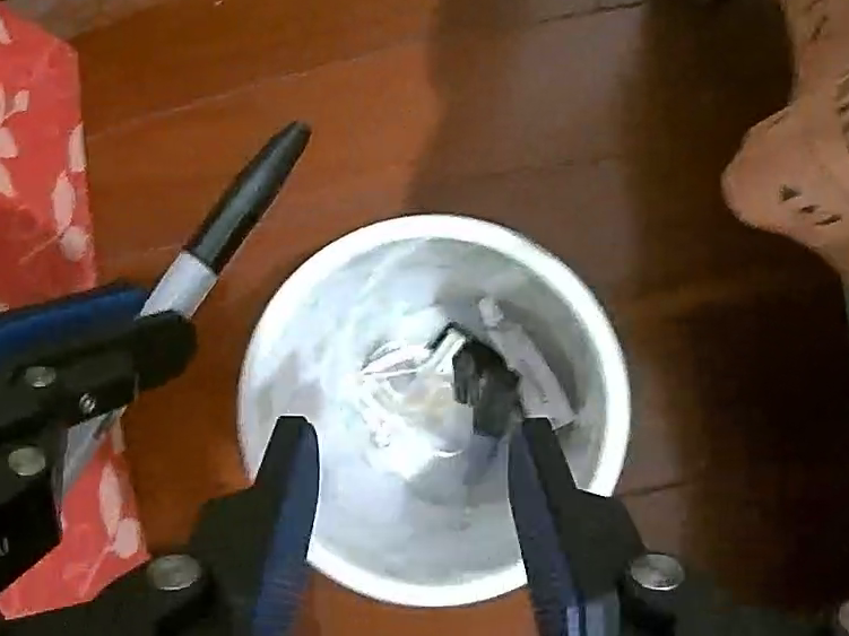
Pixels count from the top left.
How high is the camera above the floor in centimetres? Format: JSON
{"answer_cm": 49.9}
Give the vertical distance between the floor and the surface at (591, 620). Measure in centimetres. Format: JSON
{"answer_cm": 42.0}
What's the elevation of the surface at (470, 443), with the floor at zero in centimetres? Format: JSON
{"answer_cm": 1.9}
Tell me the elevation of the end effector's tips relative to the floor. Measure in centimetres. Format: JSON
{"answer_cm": 36.8}
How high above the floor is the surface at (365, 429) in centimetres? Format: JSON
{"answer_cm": 2.4}
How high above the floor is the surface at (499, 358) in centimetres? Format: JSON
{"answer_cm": 2.2}
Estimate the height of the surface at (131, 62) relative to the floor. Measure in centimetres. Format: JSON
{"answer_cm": 0.0}
